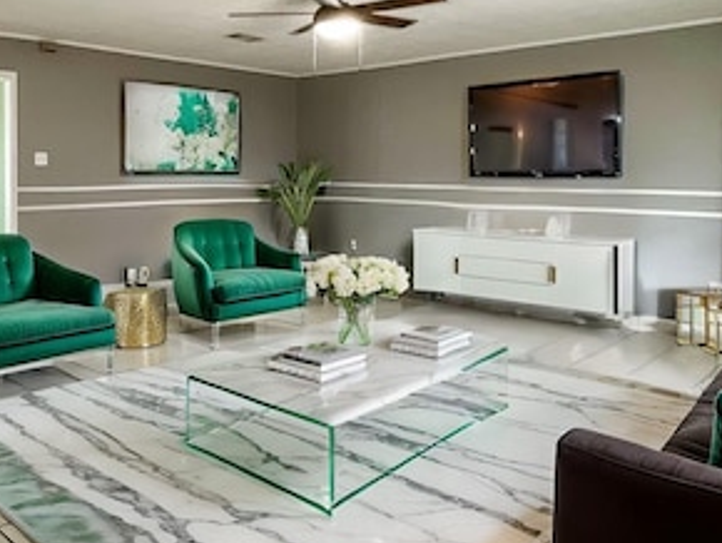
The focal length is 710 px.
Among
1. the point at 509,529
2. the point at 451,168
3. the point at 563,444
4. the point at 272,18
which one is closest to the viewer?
the point at 563,444

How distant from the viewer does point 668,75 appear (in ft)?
19.0

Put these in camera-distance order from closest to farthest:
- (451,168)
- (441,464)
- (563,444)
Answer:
(563,444)
(441,464)
(451,168)

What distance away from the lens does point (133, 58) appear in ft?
20.1

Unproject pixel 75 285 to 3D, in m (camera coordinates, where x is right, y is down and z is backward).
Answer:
(-1.79, 0.09, -4.22)

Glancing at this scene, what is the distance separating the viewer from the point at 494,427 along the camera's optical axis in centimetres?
362

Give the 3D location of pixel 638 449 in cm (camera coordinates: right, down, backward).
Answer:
(52, 34, -152)

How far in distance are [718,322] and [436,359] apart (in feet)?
8.96

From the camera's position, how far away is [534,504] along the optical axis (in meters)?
2.84

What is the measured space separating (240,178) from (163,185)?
1033 millimetres

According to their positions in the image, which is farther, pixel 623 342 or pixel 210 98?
pixel 210 98

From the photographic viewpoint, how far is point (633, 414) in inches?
154

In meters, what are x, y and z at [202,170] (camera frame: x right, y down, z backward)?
(-1.60, -1.01, -6.88)

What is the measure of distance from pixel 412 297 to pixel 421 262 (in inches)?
15.7

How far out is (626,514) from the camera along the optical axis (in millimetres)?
1480

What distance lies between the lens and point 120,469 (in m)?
2.85

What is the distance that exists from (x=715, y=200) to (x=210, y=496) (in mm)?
4584

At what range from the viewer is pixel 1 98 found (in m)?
5.51

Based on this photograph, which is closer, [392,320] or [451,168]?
[392,320]

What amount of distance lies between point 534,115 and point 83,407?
4.51 metres

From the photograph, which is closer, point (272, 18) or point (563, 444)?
point (563, 444)

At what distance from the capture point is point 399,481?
294cm

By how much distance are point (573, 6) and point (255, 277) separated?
9.44ft
